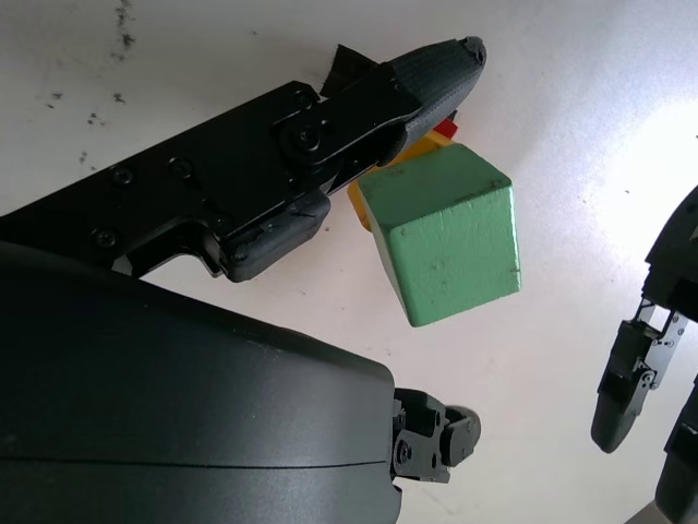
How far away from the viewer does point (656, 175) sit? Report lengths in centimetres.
I'd estimate 33.0 centimetres.
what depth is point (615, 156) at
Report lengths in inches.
Estimated at 12.4 inches.
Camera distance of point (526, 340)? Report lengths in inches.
Looks like 16.0 inches.
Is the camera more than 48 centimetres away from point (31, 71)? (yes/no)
No
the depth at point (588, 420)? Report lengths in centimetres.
50.1 centimetres, roughly.
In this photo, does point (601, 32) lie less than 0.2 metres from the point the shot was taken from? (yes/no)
No
